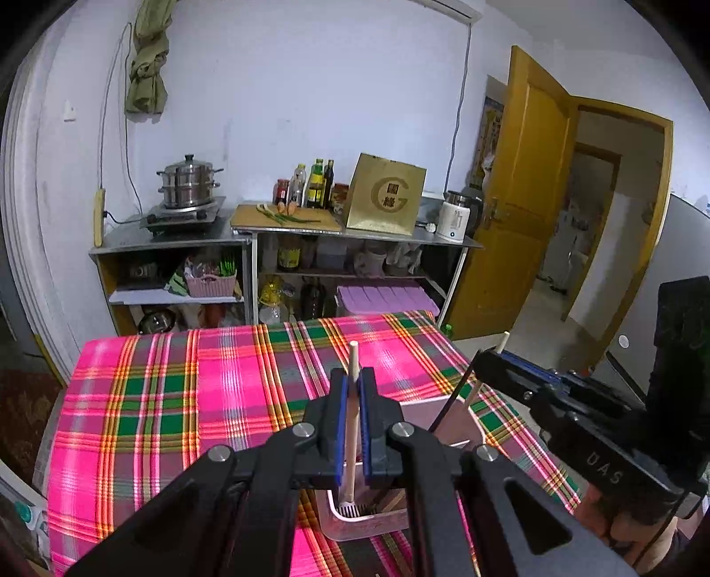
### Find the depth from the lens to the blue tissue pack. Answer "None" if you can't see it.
None

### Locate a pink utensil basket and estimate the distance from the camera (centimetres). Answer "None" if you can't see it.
(x=368, y=528), 19.5 centimeters

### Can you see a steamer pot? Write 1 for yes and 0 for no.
1

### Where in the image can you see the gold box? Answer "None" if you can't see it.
(x=386, y=195)

